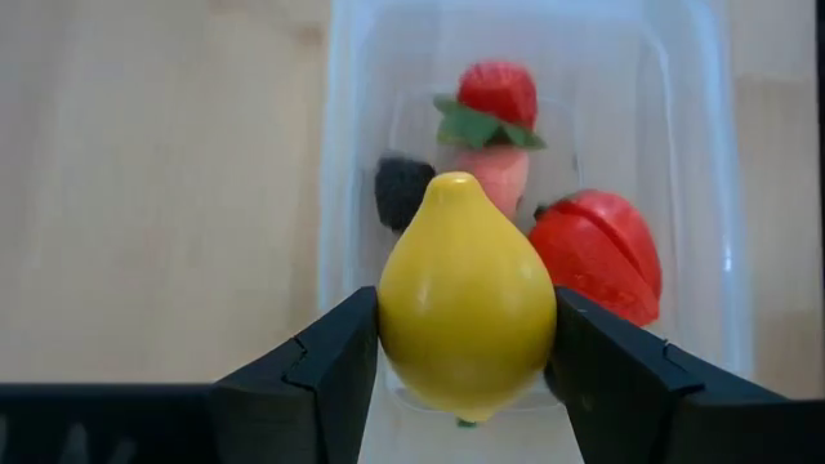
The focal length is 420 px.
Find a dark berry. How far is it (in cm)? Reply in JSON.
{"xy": [402, 191], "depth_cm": 15.8}
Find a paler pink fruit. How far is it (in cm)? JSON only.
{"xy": [496, 174], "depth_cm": 14.6}
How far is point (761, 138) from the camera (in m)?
0.195
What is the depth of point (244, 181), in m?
0.171
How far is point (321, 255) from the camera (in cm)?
17.2
